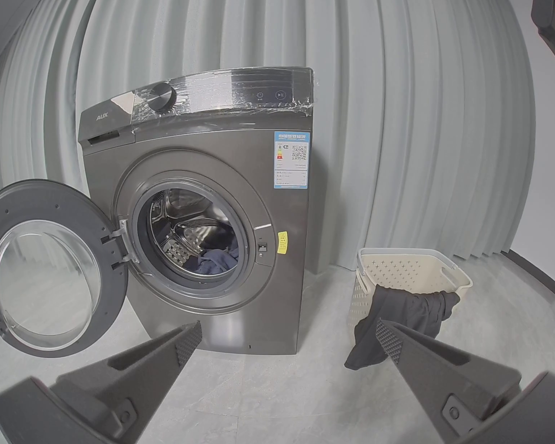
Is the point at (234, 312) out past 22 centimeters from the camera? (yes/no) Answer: yes
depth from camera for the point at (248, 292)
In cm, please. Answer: That's 48.1 centimeters.
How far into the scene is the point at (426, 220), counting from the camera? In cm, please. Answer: 101.3 centimeters, roughly.
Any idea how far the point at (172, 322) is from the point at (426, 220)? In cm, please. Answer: Approximately 145.9 centimeters.
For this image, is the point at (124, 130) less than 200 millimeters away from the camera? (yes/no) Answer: no
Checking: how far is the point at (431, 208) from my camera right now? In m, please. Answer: 0.979 meters from the camera.
